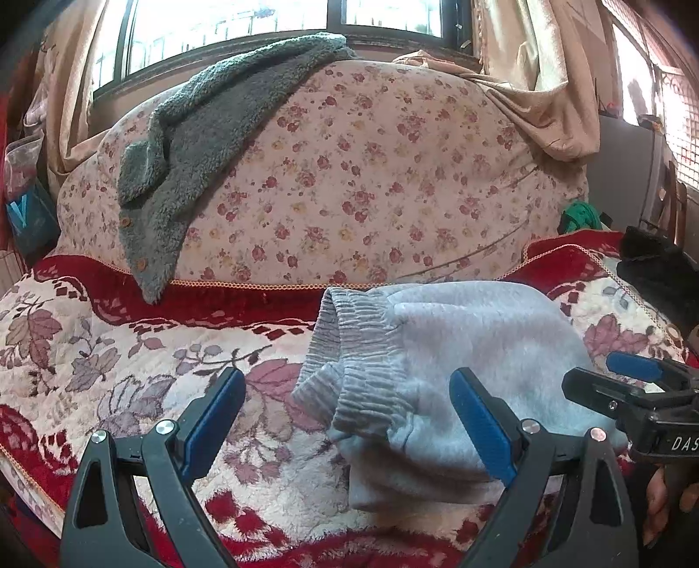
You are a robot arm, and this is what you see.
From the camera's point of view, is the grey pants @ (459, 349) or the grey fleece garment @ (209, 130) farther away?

The grey fleece garment

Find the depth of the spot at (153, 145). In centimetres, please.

37.8 cm

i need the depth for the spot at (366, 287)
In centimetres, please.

50.6 cm

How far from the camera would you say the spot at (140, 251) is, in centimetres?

44.3 cm

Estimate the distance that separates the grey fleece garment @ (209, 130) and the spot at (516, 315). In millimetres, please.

603 mm

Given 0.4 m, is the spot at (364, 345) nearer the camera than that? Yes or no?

Yes

